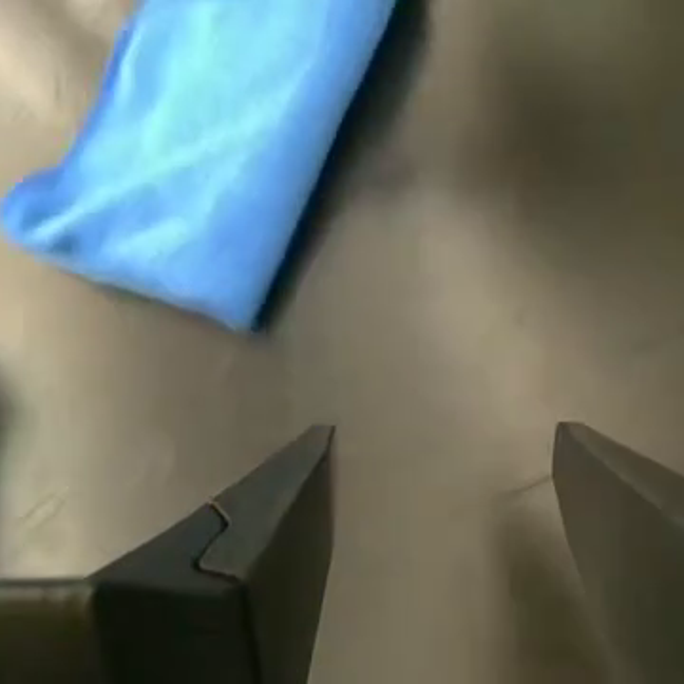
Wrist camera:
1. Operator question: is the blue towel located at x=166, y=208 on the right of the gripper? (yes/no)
No
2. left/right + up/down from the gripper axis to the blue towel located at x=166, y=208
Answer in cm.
9.1 cm to the left, 2.7 cm up
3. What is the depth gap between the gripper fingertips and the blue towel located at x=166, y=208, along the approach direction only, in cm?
12.6 cm
